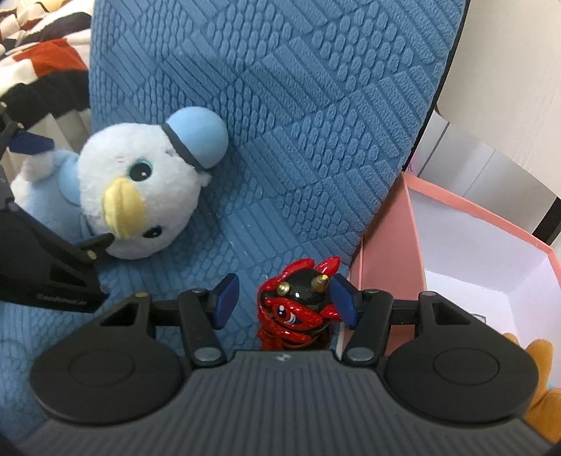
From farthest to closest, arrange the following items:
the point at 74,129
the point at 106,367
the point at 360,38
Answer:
the point at 74,129 > the point at 360,38 > the point at 106,367

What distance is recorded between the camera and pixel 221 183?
0.263 meters

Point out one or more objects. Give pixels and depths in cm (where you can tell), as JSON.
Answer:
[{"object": "pink box", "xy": [396, 245], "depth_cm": 17.9}, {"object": "red-and-black figurine", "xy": [298, 304]}]

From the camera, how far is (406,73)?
0.491 ft

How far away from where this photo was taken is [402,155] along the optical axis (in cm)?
18.8

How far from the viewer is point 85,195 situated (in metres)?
0.158

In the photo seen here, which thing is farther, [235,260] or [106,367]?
[235,260]

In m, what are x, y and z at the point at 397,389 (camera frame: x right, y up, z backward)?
(0.024, -0.035, -0.045)

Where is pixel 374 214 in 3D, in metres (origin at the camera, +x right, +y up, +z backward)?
(0.080, 0.012, -0.226)

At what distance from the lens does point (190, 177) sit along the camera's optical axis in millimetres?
207

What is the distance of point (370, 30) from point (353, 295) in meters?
0.175

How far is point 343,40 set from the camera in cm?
15.1

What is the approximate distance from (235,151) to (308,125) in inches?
3.16

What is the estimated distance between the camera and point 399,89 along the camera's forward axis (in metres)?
0.160

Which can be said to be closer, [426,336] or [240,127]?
[426,336]

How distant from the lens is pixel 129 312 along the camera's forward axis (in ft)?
0.251

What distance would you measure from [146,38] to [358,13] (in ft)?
0.655

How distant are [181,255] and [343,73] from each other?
21.0 cm
